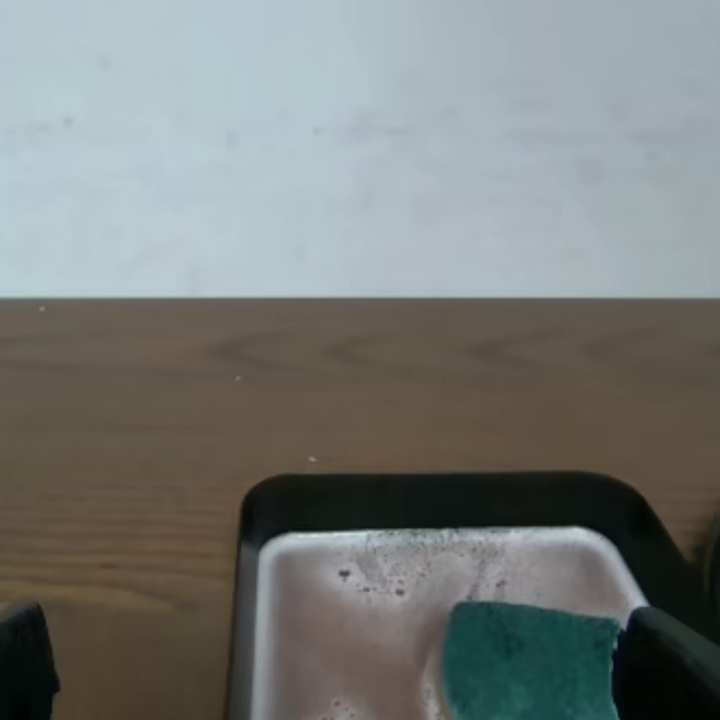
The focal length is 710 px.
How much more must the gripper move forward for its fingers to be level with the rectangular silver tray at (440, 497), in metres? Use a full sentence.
The axial distance from the jaws to the rectangular silver tray at (440, 497) is 0.21m.
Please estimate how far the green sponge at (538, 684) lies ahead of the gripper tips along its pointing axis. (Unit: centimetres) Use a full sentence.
In the gripper's forward direction, the gap from the tips to the green sponge at (538, 684) measures 11cm.
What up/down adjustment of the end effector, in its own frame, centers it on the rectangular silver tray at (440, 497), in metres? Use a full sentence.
For the arm to point straight at the rectangular silver tray at (440, 497), its up/down shift in the tool frame is 0.12m down.
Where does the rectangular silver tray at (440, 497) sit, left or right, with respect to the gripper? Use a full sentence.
With the gripper as reference, the rectangular silver tray at (440, 497) sits to the right.
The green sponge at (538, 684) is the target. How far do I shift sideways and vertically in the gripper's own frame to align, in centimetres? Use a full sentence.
Aligning the claw with the green sponge at (538, 684) in the gripper's own frame takes 7cm right and 13cm down.
